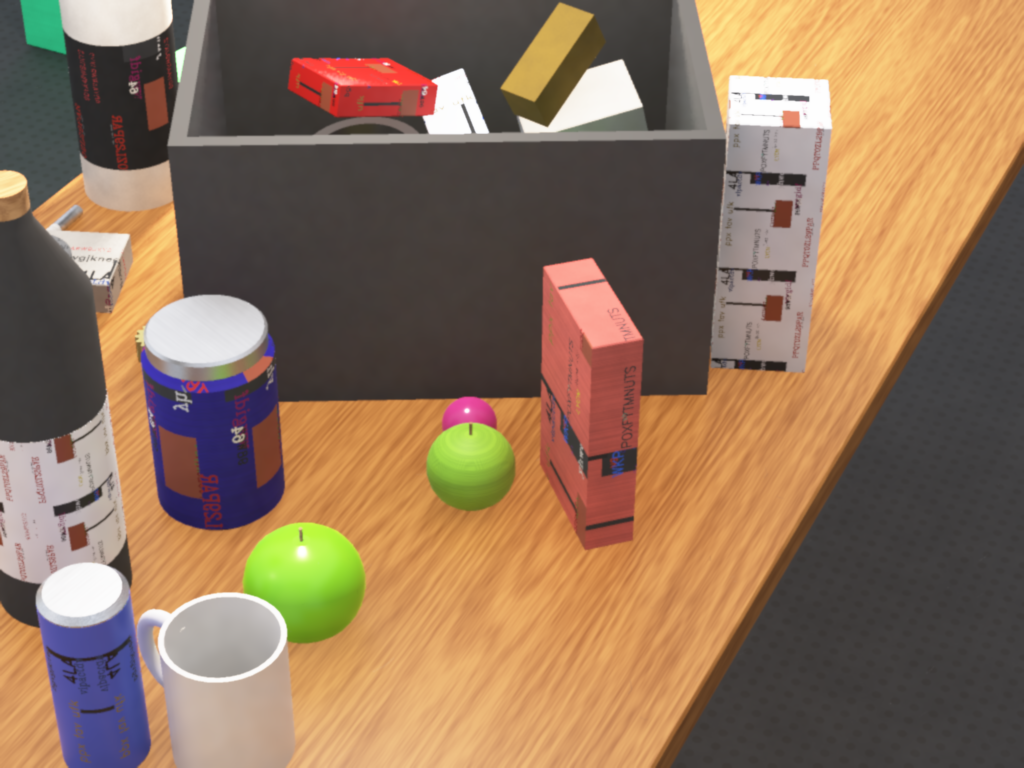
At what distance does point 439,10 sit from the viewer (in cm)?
165.2

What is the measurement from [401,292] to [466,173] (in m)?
0.109

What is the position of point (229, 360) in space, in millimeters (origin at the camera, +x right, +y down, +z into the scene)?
(-183, -15, 1368)

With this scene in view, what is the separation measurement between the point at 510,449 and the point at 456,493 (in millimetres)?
50

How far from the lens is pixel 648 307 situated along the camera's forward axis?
1527 millimetres

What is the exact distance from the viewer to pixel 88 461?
130.9 centimetres

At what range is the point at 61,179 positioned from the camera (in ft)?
10.158

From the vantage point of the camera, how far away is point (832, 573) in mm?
2424

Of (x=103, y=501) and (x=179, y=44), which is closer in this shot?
(x=103, y=501)

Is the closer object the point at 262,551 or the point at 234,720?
the point at 234,720

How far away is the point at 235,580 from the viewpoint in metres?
1.411

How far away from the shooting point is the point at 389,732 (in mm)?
1302

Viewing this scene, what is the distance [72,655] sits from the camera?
1.202 m

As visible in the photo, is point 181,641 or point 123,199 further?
point 123,199

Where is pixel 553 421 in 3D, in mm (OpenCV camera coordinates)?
(29, 26, 1453)

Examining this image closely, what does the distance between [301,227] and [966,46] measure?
32.27 inches

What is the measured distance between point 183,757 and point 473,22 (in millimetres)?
665
